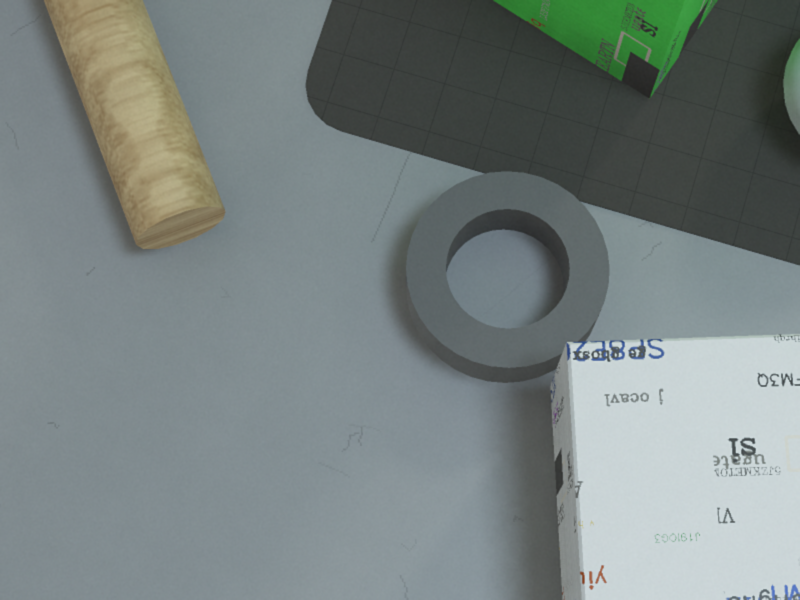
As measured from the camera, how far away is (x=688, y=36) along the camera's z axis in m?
0.501

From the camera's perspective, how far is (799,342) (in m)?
0.437

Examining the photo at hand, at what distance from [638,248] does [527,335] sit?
4.7 centimetres

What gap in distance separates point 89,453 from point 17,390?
26mm

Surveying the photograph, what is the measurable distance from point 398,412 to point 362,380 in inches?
0.51

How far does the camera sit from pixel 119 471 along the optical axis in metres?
0.484

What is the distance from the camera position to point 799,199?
19.70 inches

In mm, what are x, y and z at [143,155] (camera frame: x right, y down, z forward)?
(-66, -37, 478)

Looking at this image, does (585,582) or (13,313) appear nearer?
(585,582)

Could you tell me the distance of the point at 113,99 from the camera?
0.483 metres

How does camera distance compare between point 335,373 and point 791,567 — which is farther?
point 335,373

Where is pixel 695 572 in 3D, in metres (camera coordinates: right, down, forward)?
(0.068, 0.062, 0.423)

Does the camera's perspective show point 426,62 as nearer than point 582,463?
No

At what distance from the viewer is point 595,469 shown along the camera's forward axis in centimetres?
42.9

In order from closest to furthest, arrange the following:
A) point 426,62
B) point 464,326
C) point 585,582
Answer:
1. point 585,582
2. point 464,326
3. point 426,62

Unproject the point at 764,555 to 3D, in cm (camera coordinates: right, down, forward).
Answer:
(8.4, 5.9, 42.4)

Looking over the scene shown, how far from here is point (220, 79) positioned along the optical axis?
0.510 m

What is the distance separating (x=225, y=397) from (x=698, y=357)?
128 mm

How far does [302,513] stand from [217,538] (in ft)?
0.075

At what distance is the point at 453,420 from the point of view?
0.487 m

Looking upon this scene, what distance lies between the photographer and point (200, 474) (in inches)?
19.03

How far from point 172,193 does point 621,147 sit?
123mm

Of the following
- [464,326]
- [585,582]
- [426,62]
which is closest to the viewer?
[585,582]
